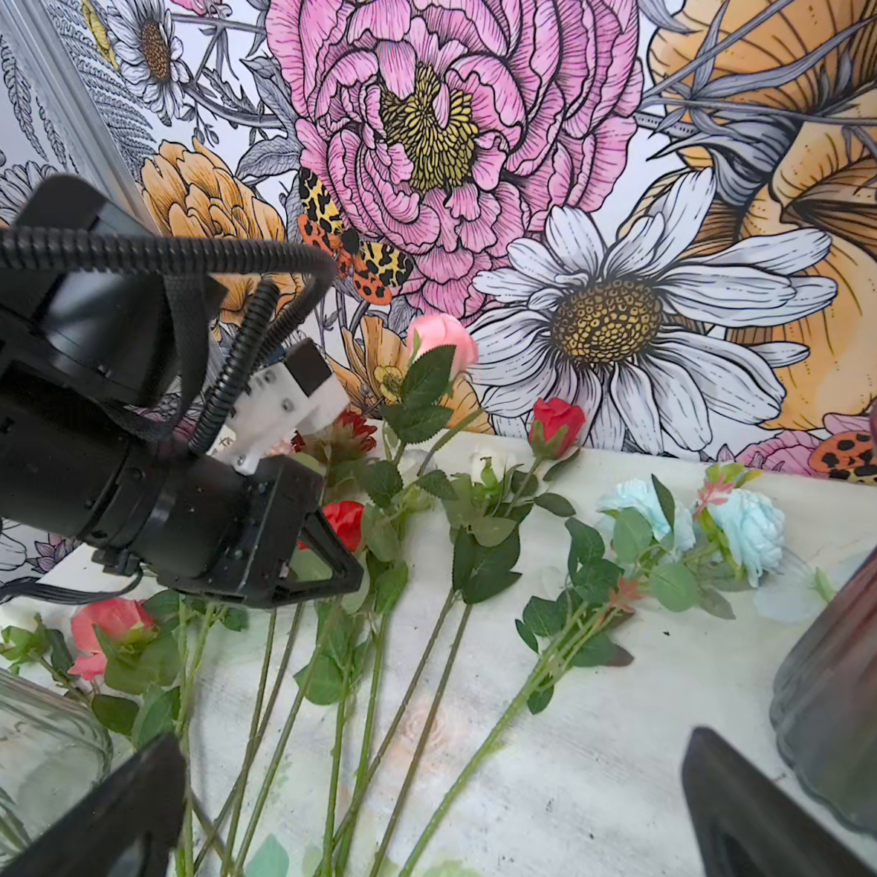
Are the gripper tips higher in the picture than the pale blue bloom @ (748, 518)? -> no
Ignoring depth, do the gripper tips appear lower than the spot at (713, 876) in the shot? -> no
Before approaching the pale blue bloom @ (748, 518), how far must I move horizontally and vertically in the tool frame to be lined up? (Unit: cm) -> 22.7 to the right and 10.4 down
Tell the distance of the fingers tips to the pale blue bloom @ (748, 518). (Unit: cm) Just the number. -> 35.0
